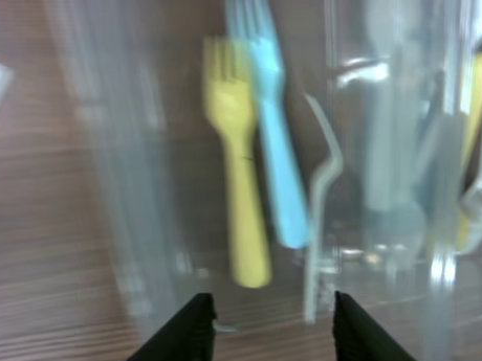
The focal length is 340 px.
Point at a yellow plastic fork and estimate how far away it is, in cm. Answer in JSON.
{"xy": [227, 85], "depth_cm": 18.1}
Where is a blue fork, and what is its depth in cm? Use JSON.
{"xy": [250, 27], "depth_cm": 19.4}
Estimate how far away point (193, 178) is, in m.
0.21
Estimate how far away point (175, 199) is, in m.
0.21
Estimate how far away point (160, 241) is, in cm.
22.0
